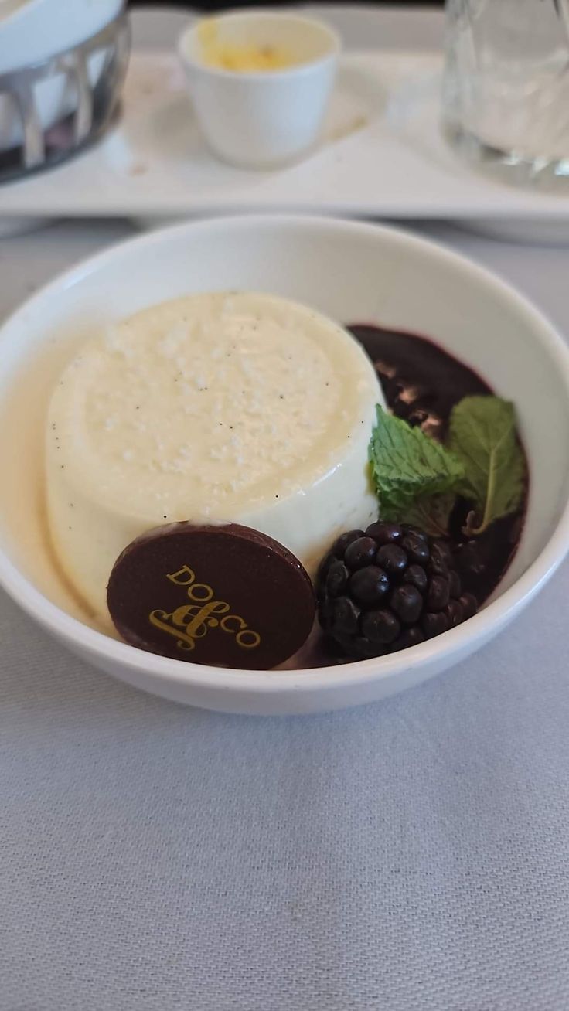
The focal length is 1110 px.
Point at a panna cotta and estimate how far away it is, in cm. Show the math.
Position in the image: (209, 432)
Edges: (49, 478), (379, 386)
Size in pixels = √((379 − 49)² + (478 − 386)²) = 343 px
True size ≈ 6.9 cm
Distance from the camera = focal length × true size / size in pixels = 1110 × 6.9 / 343 = 22.3 cm
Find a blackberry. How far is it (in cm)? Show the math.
Position in the image: (389, 590)
Edges: (318, 598), (460, 580)
Size in pixels = √((460 − 318)² + (598 − 580)²) = 143 px
True size ≈ 2.6 cm
Distance from the camera = focal length × true size / size in pixels = 1110 × 2.6 / 143 = 20.2 cm
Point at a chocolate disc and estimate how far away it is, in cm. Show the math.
Position in the image: (212, 596)
Edges: (109, 581), (313, 611)
Size in pixels = √((313 − 109)² + (611 − 581)²) = 206 px
True size ≈ 3.7 cm
Distance from the camera = focal length × true size / size in pixels = 1110 × 3.7 / 206 = 19.9 cm
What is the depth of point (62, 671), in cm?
21.6
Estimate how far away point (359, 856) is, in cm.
19.1
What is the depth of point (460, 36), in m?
0.301
